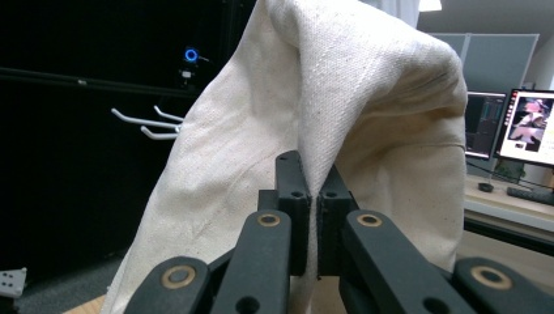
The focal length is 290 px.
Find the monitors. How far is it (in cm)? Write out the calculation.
Pixel: (521, 128)
Edges: (525, 162), (527, 91)
Apparent size = sqrt((527 - 525)^2 + (162 - 91)^2) = 71 px
Physical size: about 33.0 cm
Depth = focal length * physical size / apparent size = 290 * 33.0 / 71 = 134.8 cm
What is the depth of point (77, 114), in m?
1.178
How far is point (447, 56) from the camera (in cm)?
12.7
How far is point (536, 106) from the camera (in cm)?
130.0
